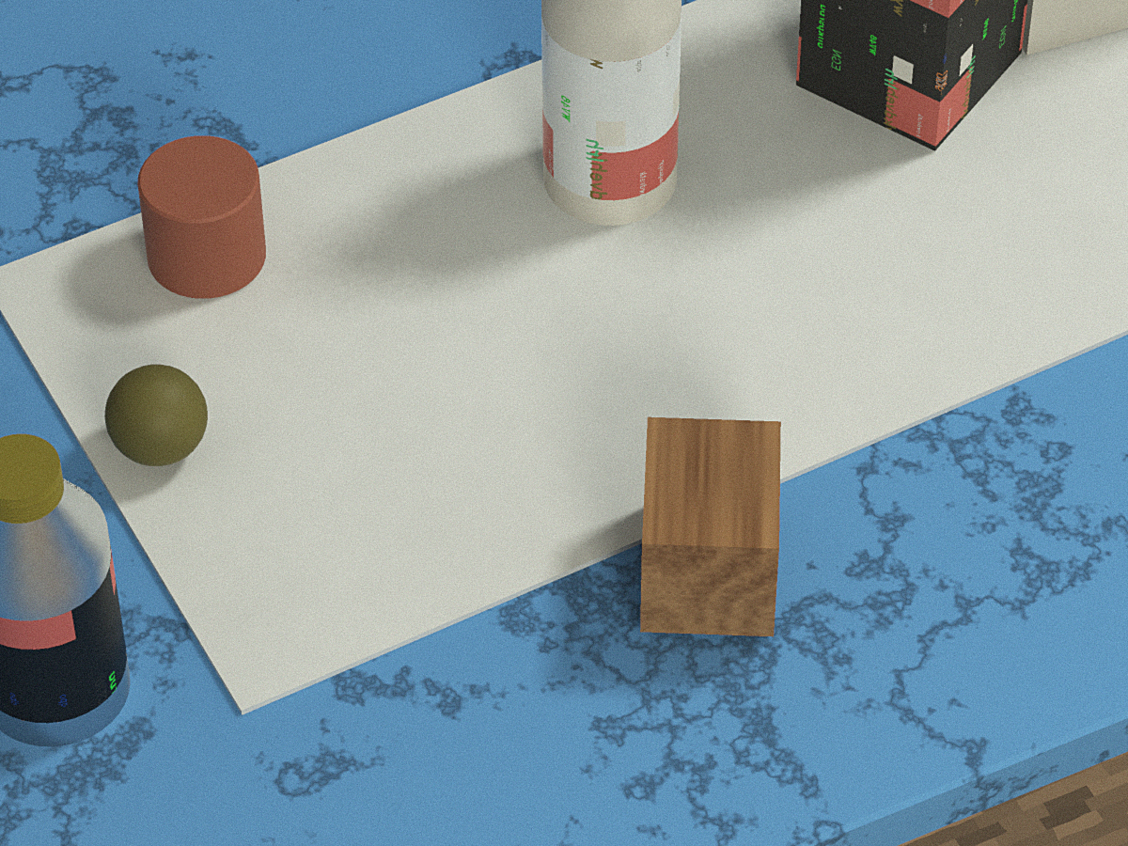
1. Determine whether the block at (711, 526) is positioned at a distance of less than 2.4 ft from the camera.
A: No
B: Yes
A: No
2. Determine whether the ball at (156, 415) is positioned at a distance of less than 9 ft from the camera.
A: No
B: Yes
B: Yes
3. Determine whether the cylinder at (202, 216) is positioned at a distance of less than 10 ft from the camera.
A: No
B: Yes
B: Yes
